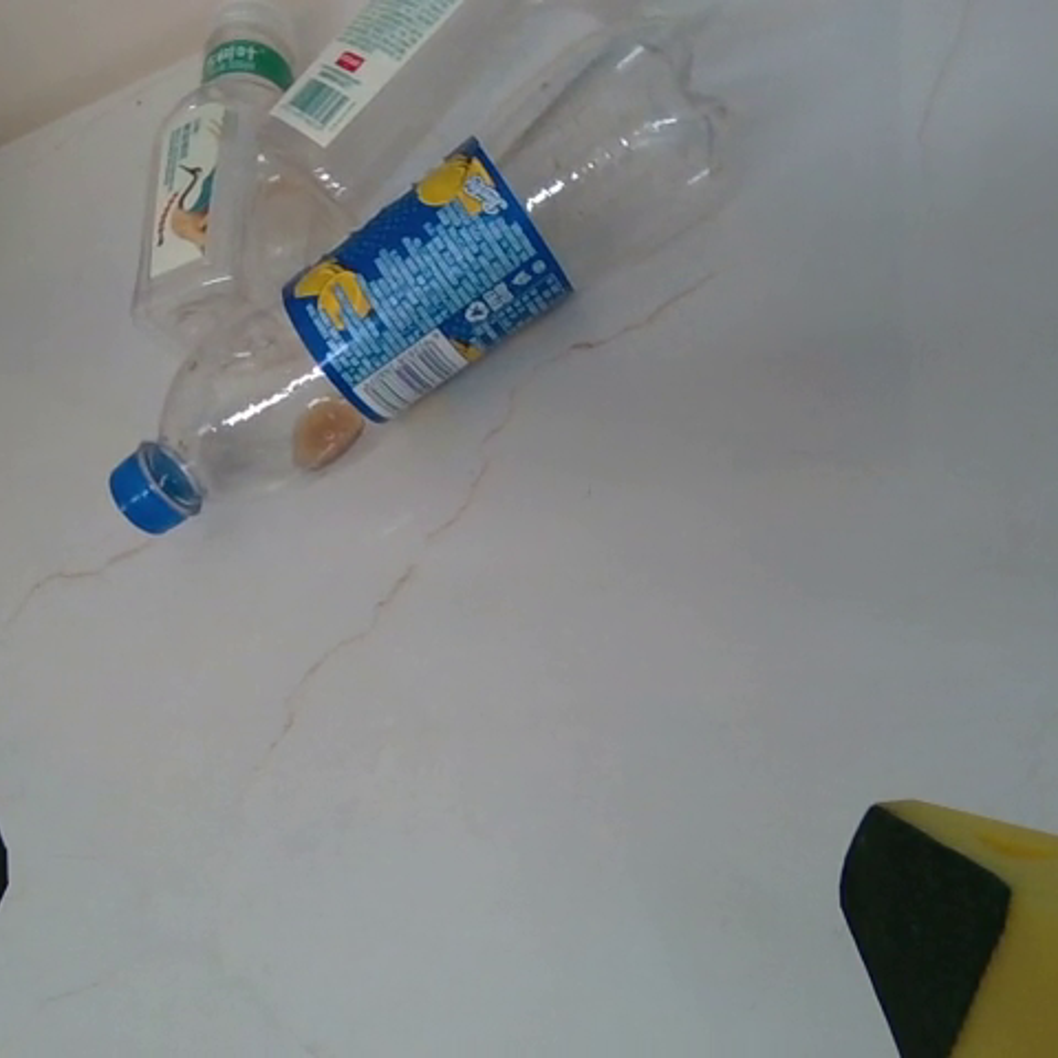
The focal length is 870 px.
### What's the blue-capped bottle at (594, 170)'s width (cm)?
about 5.3 cm

### Longest visible extent of the blue-capped bottle at (594, 170) (cm)?
about 22.8 cm

### Give the depth of the blue-capped bottle at (594, 170) relative to the camera. I need it in cm.
about 25.8 cm

